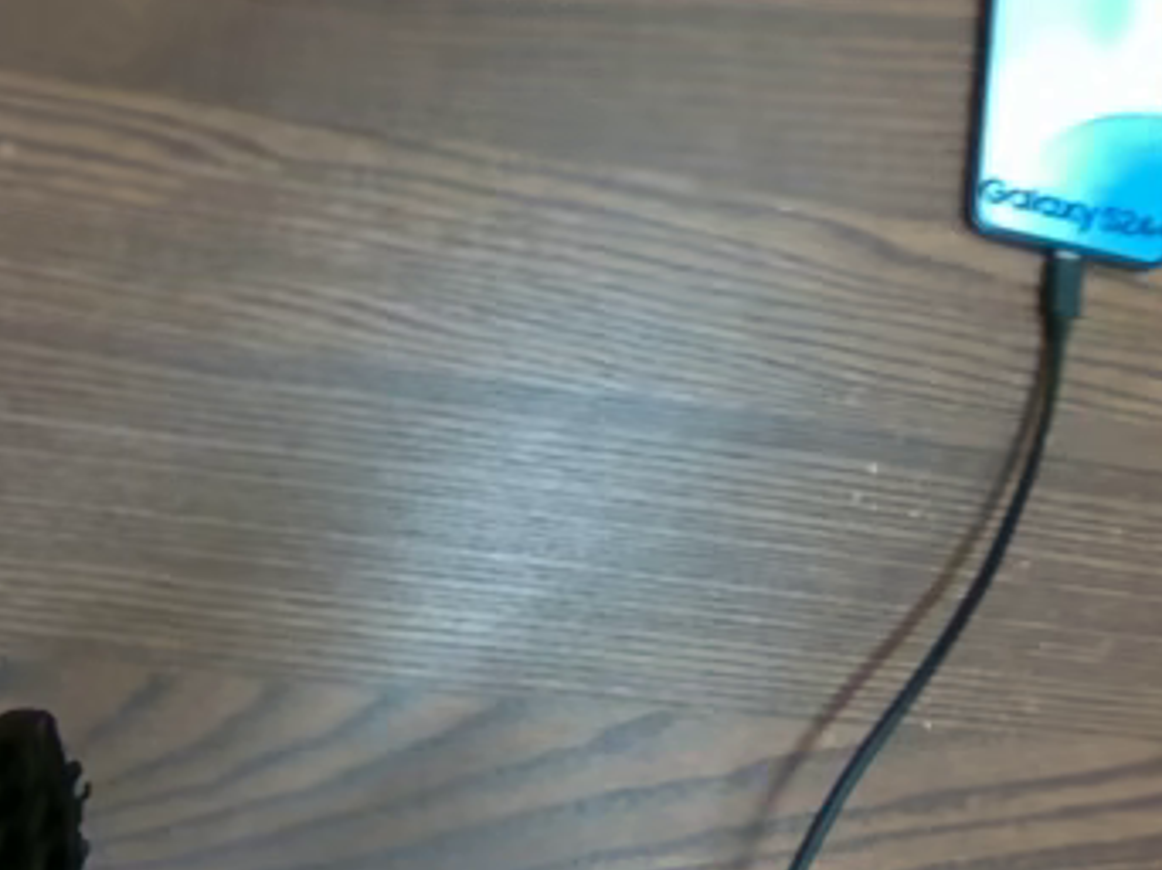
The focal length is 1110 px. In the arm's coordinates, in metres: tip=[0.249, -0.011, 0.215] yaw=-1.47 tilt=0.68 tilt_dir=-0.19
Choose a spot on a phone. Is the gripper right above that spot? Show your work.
Phone: at (1085, 15)
Spot straight below the gripper: (420, 647)
Error right in the image: about 0.221 m
Error up in the image: about 0.219 m
Image right, in the arm's axes = (cos(yaw), sin(yaw)) = (cos(-1.47), sin(-1.47)) = (0.101, -0.995)
Image up, in the arm's axes = (-sin(yaw), cos(yaw)) = (0.995, 0.101)
Move = error right * image right + error up * image up = 0.221 * (0.101, -0.995) + 0.219 * (0.995, 0.101) = (0.240, -0.198) m
New position = tip + move = (0.249, -0.011) + (0.240, -0.198) = (0.489, -0.209) m
Length of the move = sqrt(0.240^2 + (-0.198)^2) = 0.311 m
Lined up (within 0.02 m)? 0.311 >= 0.02, so no
